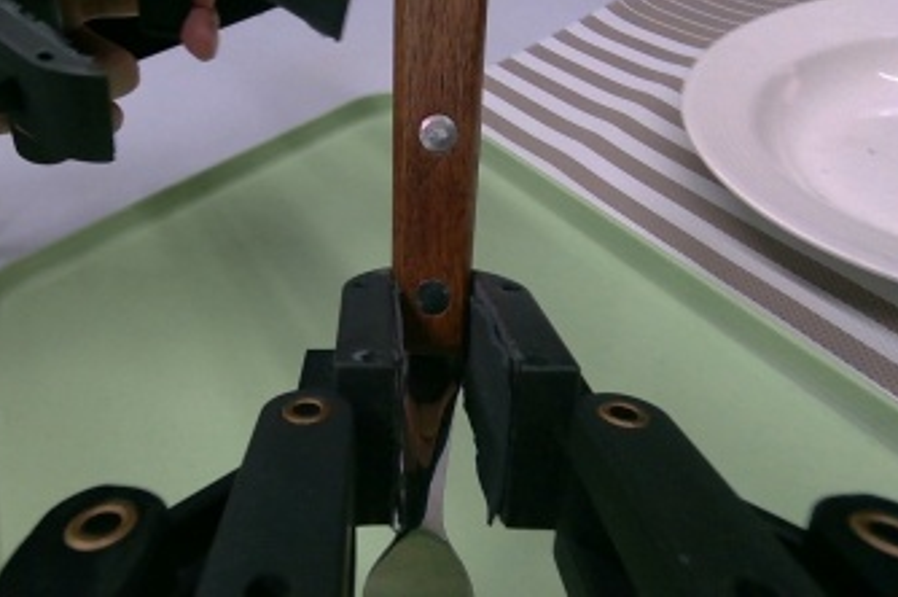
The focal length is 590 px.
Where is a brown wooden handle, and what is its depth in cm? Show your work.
Position in the image: (439, 79)
Endpoints: (395, 150), (478, 152)
Span in pixels = √((478 − 395)² + (152 − 150)²) = 83 px
True span ≈ 1.2 cm
Distance = focal length × true span ÷ span in pixels = 590 × 1.2 ÷ 83 = 8.5 cm
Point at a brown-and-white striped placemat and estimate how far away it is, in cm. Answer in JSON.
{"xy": [584, 92], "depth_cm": 33.1}
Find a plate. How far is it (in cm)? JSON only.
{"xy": [815, 90], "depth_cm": 27.3}
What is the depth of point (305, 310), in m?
0.252
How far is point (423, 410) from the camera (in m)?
0.090
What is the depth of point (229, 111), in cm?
39.1
